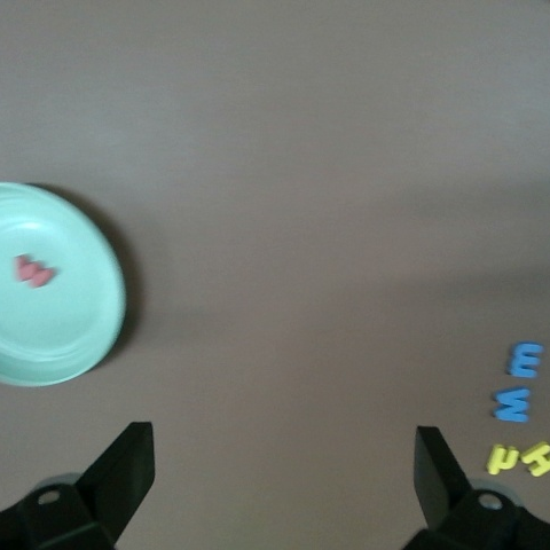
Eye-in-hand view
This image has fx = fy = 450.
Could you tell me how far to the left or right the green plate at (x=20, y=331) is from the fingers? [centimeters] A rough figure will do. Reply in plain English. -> Laterally, the green plate at (x=20, y=331) lies away from the gripper tips by 29 cm left.
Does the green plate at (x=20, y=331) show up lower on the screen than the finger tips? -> No.
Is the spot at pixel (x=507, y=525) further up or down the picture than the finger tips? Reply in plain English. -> In the picture, the spot at pixel (x=507, y=525) appears further down.
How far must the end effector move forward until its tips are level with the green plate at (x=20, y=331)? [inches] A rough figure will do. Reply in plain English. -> For the fingertips to be even with the green plate at (x=20, y=331), the arm must advance 11 in.
